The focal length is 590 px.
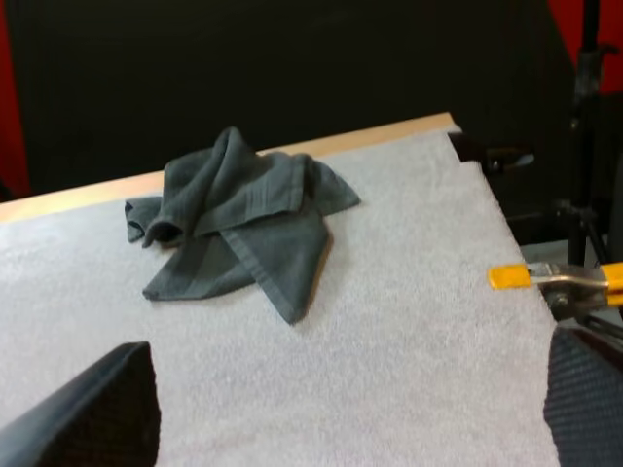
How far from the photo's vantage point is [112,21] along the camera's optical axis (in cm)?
121.8

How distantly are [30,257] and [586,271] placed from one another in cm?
64.3

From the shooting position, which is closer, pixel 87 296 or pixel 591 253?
pixel 87 296

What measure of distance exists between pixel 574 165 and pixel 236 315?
31.80 inches

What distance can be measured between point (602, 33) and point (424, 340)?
89.1 centimetres

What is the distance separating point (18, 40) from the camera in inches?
48.62

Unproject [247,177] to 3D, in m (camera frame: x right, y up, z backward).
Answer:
(-0.083, 0.076, -0.693)

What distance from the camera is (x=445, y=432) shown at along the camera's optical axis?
0.43 meters

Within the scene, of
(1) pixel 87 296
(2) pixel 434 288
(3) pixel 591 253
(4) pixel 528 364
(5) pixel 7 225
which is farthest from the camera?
(3) pixel 591 253

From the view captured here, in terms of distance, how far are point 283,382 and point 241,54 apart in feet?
3.05

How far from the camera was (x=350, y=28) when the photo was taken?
1.23m

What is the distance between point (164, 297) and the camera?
0.61m

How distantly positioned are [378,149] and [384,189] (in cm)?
9.2

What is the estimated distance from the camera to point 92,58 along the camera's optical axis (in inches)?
49.60

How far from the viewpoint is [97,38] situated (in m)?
1.24

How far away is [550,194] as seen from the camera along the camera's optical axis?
1484mm

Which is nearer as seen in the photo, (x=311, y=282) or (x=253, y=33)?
(x=311, y=282)

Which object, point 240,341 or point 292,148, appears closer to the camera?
point 240,341

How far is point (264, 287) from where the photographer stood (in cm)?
58.3

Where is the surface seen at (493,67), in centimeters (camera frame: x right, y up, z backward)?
(37.4, 37.6, -128.1)

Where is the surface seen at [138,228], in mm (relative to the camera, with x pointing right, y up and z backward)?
(-216, 18, -712)

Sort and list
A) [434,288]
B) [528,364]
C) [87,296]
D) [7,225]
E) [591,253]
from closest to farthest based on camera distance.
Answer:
[528,364] < [434,288] < [87,296] < [7,225] < [591,253]

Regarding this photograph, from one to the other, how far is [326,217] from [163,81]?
782mm
